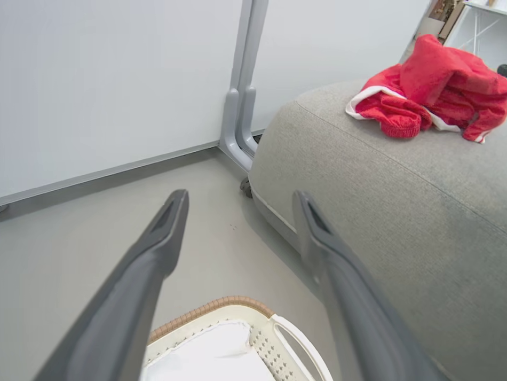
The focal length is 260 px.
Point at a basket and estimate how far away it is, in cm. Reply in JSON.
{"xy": [231, 308], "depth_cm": 36.2}
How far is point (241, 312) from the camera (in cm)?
36.8
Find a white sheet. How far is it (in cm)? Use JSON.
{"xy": [214, 358], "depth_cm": 38.3}
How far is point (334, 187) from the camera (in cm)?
41.7
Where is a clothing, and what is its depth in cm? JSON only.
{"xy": [440, 90], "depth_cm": 35.3}
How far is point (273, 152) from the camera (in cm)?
50.7
